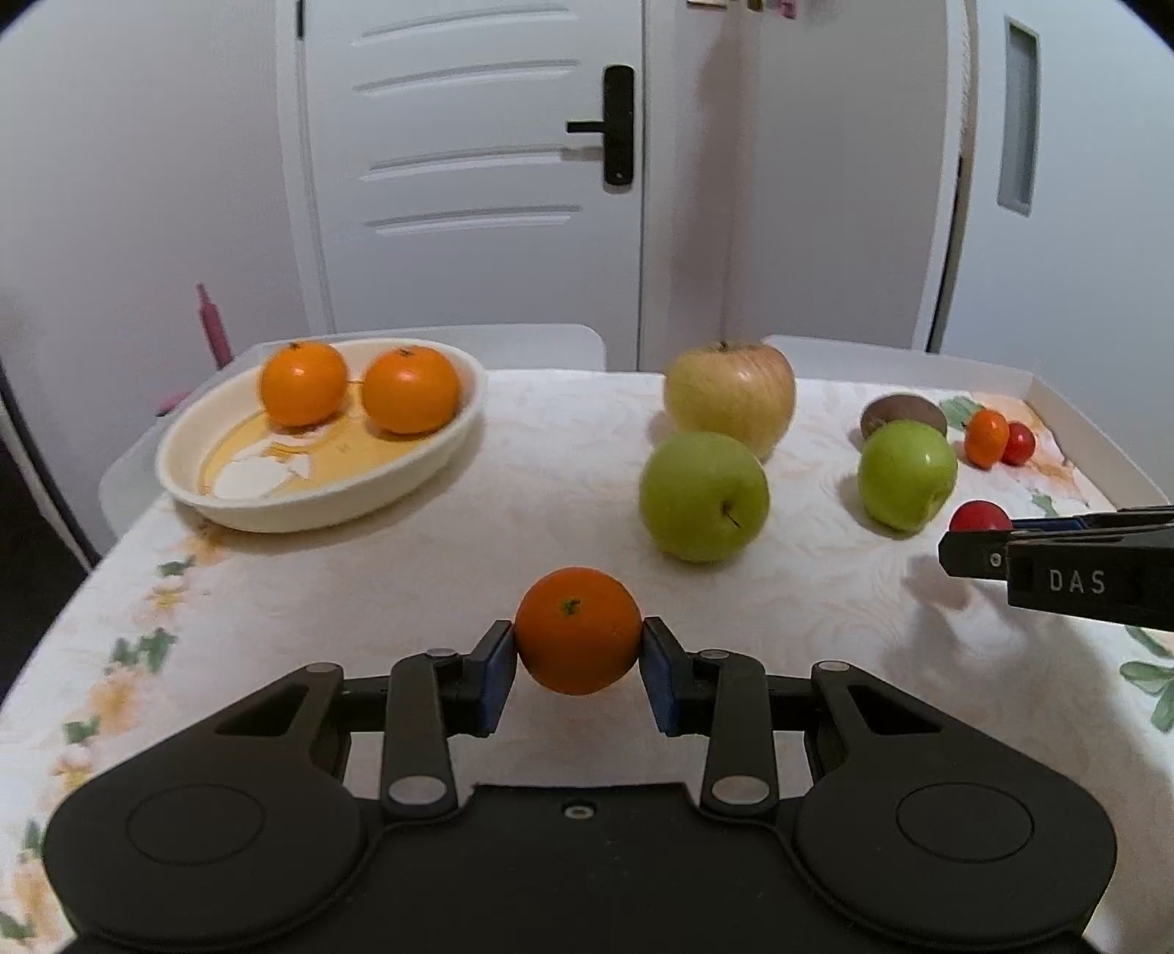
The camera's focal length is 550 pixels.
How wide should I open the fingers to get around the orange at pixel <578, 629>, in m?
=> 0.03 m
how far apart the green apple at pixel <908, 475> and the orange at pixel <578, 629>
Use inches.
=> 7 in
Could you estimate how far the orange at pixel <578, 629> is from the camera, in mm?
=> 135 mm
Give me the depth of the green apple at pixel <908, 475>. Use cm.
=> 22 cm
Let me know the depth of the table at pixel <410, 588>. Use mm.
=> 219 mm
